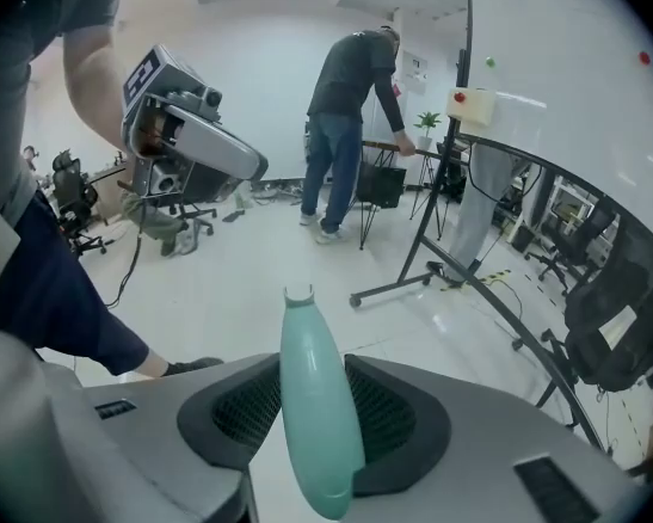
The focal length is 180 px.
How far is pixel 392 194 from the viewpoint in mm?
2214

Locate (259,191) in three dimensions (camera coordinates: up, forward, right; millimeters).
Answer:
(1005, 2383, -947)

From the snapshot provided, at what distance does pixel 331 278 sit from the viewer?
1.21m

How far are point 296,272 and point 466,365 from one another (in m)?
1.17

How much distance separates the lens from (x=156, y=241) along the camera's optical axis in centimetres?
143.0

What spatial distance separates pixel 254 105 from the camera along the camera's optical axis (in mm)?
1910

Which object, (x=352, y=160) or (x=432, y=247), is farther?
(x=352, y=160)

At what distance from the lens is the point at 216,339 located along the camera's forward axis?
80.3 cm

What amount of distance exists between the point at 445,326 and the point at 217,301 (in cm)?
139.8

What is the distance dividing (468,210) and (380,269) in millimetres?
712

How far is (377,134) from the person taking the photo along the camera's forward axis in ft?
6.78

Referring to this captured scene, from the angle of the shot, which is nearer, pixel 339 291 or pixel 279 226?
pixel 339 291

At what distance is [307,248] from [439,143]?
10.196ft

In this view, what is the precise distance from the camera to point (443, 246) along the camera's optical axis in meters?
1.67

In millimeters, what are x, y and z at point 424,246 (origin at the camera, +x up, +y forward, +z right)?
(144, 1619, 937)

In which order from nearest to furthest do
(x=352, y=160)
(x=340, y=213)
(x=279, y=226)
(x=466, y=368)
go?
(x=466, y=368) < (x=352, y=160) < (x=340, y=213) < (x=279, y=226)

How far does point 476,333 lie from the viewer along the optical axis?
2.950 ft
